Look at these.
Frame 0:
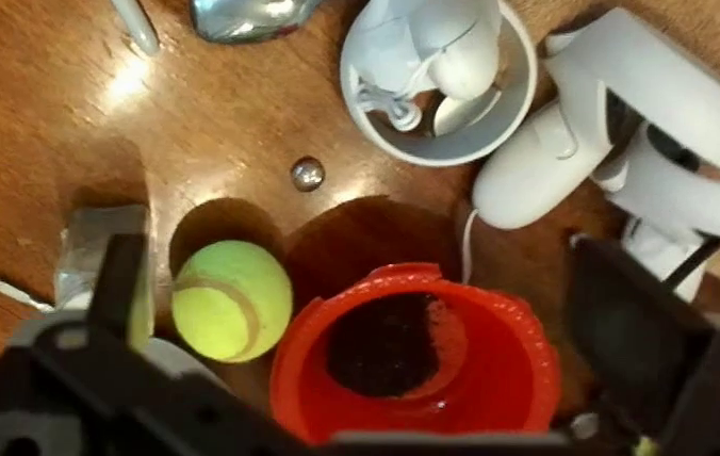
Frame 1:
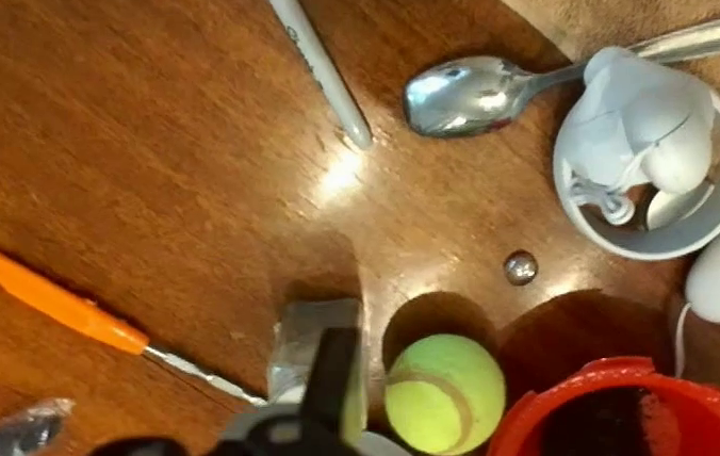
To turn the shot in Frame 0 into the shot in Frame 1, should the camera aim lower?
No.

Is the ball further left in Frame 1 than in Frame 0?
No.

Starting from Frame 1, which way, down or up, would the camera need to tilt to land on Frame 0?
Down.

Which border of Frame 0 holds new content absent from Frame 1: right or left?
Right.

